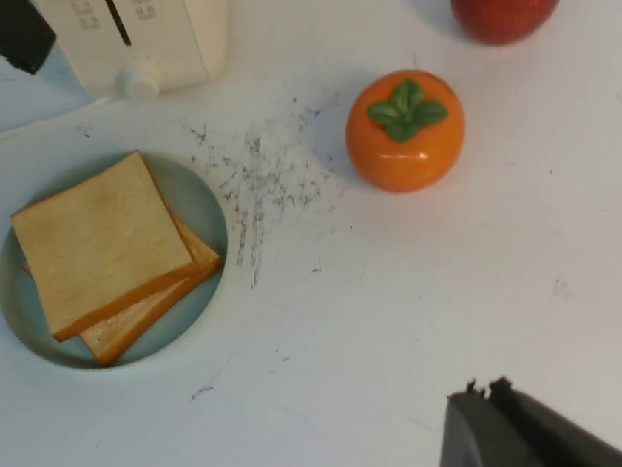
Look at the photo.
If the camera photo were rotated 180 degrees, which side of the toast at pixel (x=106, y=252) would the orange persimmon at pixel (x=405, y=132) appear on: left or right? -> left
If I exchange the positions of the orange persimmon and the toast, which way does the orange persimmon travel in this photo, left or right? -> left
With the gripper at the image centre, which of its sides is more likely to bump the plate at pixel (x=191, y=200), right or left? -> left
